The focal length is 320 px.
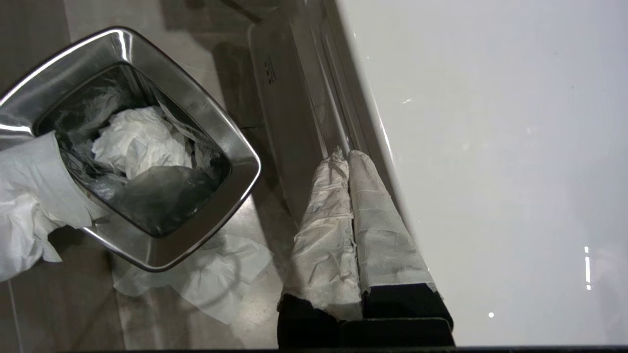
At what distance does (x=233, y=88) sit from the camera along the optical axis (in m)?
0.666

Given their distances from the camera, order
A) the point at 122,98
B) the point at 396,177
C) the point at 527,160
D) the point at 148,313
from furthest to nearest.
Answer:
the point at 148,313
the point at 122,98
the point at 527,160
the point at 396,177

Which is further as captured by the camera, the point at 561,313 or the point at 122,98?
the point at 122,98

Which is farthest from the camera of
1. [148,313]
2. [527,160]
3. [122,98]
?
[148,313]

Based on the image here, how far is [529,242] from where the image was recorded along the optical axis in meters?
0.280

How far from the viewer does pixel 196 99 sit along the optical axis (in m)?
0.352

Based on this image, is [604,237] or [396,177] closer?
[396,177]

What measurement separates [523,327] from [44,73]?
1.628 feet

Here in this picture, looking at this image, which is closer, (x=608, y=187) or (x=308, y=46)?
(x=308, y=46)

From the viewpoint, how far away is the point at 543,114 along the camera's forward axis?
292 mm

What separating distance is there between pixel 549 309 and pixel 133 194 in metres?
0.426

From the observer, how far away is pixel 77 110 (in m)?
0.362

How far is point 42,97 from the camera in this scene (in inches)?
11.93

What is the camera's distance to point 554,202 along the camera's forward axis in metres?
0.293

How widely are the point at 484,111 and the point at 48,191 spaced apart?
386mm

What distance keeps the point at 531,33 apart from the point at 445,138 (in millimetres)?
146

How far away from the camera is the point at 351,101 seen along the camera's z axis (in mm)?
241

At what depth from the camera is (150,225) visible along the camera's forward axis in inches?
13.05

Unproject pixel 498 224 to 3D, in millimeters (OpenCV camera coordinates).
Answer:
(154, 35, 267)

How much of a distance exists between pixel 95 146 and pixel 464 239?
0.433 metres

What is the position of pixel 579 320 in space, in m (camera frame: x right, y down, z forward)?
(0.251, 0.131, 0.301)

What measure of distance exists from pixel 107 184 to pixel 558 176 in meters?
0.444

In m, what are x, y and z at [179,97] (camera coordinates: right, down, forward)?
(-0.150, -0.094, 0.349)
